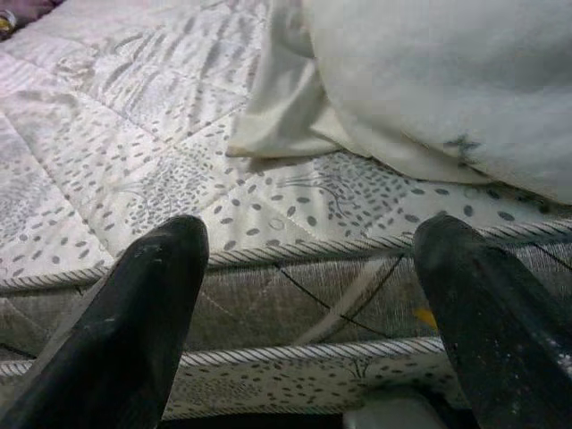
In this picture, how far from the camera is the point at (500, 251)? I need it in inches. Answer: 2.9 in
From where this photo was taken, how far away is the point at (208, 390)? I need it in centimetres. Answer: 29.0 cm
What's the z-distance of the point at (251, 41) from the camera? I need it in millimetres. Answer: 497 mm
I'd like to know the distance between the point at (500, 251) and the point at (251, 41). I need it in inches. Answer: 19.6 in
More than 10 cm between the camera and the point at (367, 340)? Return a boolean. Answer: true
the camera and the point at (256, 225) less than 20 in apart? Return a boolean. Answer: true
